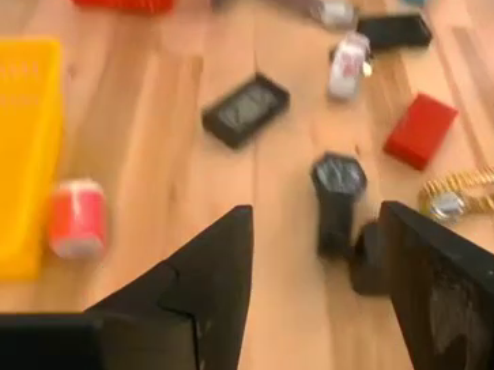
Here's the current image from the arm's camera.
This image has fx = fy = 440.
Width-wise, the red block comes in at 3 centimetres.
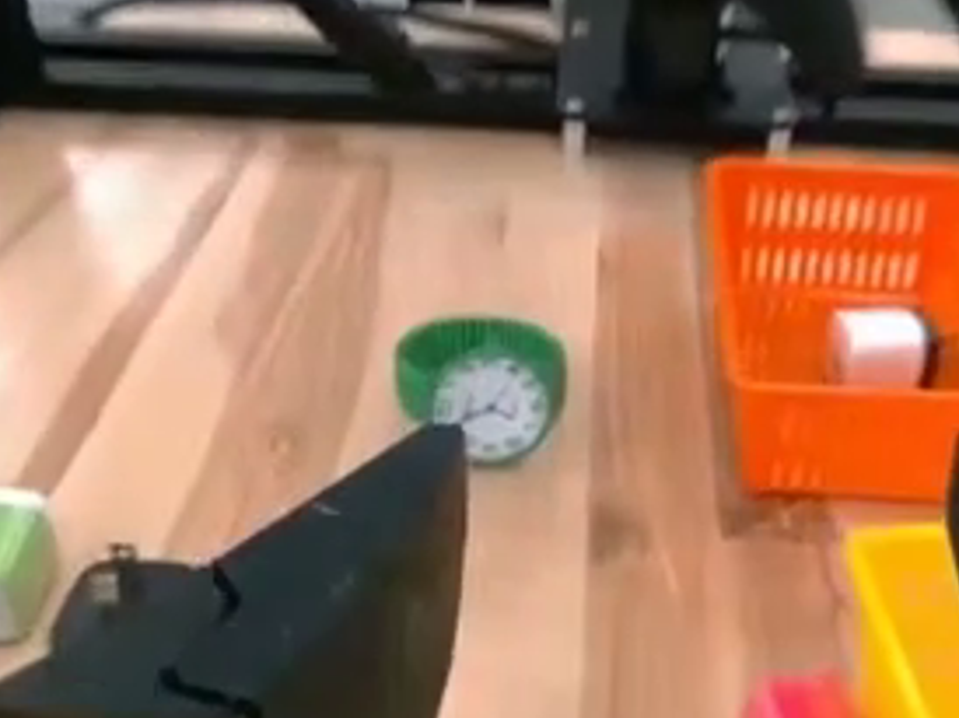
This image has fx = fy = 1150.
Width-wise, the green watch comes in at 6 centimetres.
